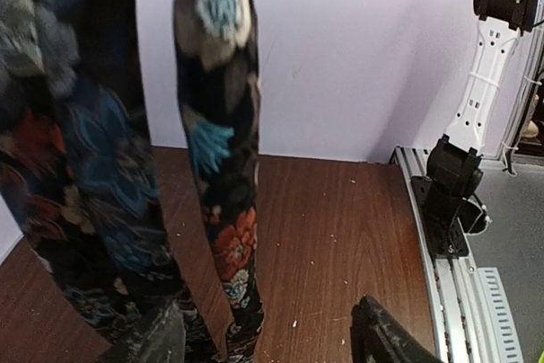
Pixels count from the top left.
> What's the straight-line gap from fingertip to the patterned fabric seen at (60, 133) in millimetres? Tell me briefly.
Around 84 millimetres to the patterned fabric seen at (60, 133).
